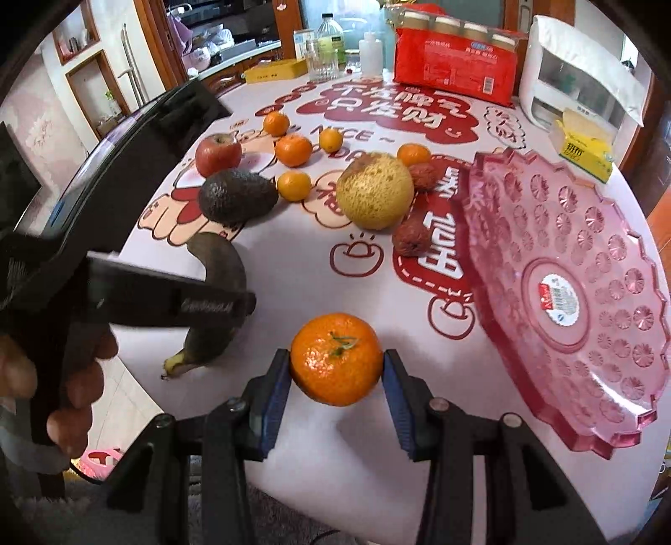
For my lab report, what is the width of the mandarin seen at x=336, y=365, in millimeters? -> About 41 millimeters across.
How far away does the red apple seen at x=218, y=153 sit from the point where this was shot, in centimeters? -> It's roughly 25.5 centimeters from the lens.
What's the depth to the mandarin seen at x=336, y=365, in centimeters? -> Roughly 10.1 centimeters from the viewpoint.
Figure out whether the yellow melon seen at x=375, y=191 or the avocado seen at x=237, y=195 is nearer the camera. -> The yellow melon is closest.
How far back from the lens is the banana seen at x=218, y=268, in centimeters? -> I'd estimate 18.8 centimeters.
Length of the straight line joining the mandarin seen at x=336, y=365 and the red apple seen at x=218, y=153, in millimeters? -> About 286 millimeters, straight-line.
